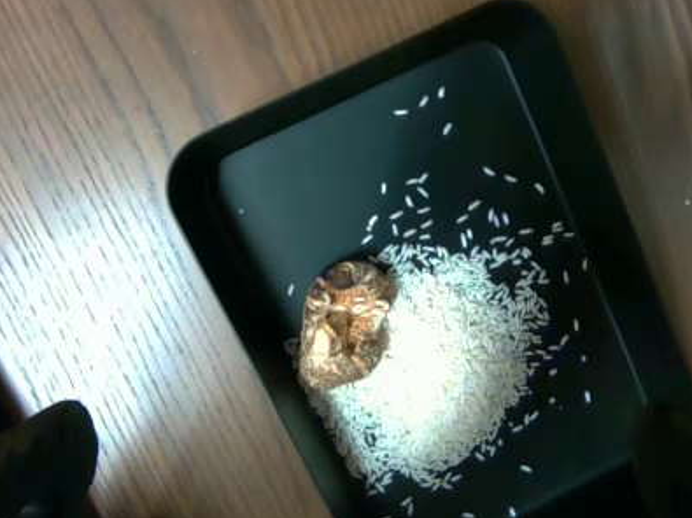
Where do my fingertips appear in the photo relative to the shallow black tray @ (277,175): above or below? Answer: Below.
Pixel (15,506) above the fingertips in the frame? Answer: No.
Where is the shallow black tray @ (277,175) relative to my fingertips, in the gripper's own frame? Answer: Left by 4.3cm, then down by 3.0cm, then forward by 19.4cm.
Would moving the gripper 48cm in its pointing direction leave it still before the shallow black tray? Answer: No.
